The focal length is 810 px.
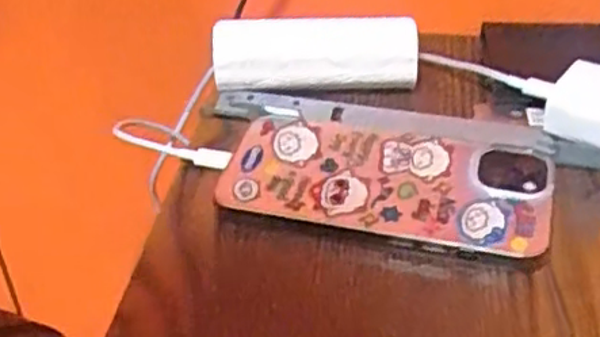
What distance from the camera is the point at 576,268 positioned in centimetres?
31.9

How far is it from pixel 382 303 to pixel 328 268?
0.03 meters

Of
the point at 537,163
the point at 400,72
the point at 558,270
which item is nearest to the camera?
the point at 558,270

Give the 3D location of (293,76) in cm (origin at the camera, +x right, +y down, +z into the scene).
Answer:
(-0.3, -4.6, 40.3)

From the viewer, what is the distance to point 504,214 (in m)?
0.34

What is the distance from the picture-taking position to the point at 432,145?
0.37 m

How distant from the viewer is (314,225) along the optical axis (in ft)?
1.12

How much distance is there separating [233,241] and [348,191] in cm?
5.4

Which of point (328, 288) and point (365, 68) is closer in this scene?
point (328, 288)

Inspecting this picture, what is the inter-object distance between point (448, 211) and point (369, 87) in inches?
3.85

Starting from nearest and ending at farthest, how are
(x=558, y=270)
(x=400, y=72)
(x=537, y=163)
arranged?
1. (x=558, y=270)
2. (x=537, y=163)
3. (x=400, y=72)

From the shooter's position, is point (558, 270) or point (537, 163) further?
point (537, 163)

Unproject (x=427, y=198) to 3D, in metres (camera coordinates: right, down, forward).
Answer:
(0.054, 0.013, 0.342)

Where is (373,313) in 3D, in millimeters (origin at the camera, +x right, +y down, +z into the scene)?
(30, 59, 329)

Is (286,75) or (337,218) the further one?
(286,75)

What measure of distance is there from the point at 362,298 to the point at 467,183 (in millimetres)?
68

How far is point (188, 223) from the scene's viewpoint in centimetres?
35.2

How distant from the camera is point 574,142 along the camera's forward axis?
0.36 meters

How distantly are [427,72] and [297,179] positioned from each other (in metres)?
0.12

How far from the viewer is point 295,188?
0.35m

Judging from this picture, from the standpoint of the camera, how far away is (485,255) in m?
0.32

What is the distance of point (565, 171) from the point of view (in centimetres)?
36.4

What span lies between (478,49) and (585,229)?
153 millimetres
